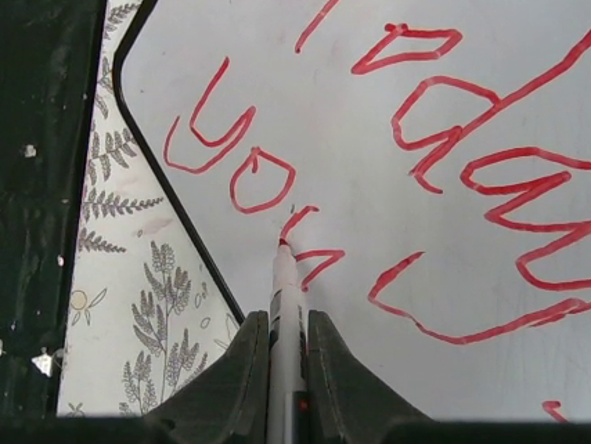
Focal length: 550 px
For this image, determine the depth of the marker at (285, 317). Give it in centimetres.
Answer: Approximately 14.5 centimetres.
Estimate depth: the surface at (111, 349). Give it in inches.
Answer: The surface at (111, 349) sits about 9.3 inches away.
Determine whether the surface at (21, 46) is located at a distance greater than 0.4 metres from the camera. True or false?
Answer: false
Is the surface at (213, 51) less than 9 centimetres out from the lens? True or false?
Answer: false
